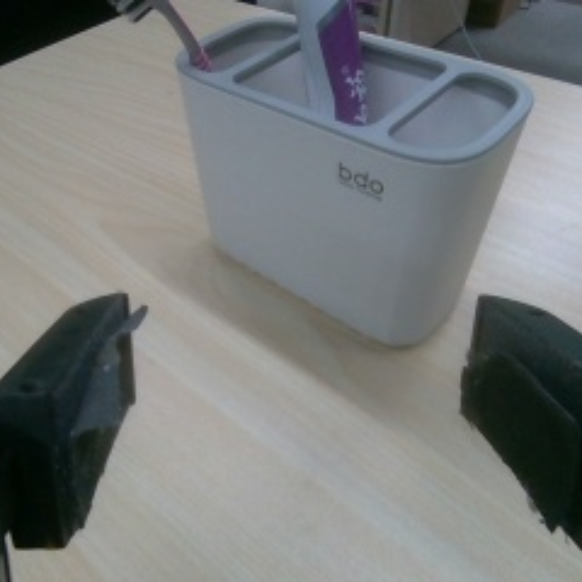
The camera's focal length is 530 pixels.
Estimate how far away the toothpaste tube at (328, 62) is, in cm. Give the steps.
Physical span ≈ 2.4 cm
Opposite edges: (306, 66), (359, 58)
Span in the image = √((359 - 306)² + (66 - 58)²) = 54 px
Depth = focal length × physical span / span in the image = 530 × 2.4 / 54 = 23.6 cm
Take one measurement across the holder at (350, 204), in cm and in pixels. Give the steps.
Physical span ≈ 14.0 cm
Opposite edges: (188, 111), (486, 223)
Span in the image = √((486 - 188)² + (223 - 111)²) = 318 px
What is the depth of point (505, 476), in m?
0.220
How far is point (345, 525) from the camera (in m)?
0.209
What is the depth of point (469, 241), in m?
0.222
